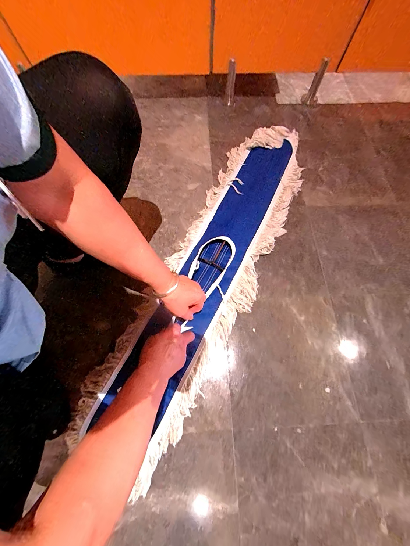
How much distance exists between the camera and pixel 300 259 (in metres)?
0.630

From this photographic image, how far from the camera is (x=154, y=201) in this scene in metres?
0.692

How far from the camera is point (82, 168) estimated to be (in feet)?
0.882

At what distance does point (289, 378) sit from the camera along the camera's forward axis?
0.523m

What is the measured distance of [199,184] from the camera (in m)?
0.710

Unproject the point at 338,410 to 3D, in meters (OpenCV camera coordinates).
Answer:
(0.307, 0.316, 0.500)

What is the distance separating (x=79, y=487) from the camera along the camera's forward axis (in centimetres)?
19.5

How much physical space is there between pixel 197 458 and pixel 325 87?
4.251 ft

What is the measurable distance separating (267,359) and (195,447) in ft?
0.825

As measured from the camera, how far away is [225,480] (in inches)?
18.15

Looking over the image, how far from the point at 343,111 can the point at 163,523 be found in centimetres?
127.7

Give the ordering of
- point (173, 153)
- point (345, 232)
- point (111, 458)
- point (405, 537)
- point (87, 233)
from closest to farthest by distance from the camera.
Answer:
point (111, 458) → point (87, 233) → point (405, 537) → point (345, 232) → point (173, 153)

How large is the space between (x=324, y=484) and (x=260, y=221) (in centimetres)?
63.6

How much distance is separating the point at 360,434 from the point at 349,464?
0.066 meters

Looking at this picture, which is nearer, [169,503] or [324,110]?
[169,503]

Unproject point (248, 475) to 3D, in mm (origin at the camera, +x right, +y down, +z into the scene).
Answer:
(93, 431, 462)

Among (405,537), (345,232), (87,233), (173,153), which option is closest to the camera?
(87,233)

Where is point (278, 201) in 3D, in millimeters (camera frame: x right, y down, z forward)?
(230, -225, 679)

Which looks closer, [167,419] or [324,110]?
[167,419]

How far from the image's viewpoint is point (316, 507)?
44.5 cm

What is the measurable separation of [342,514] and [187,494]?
0.319 metres

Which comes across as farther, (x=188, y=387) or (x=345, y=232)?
(x=345, y=232)

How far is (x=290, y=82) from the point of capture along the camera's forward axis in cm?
81.6
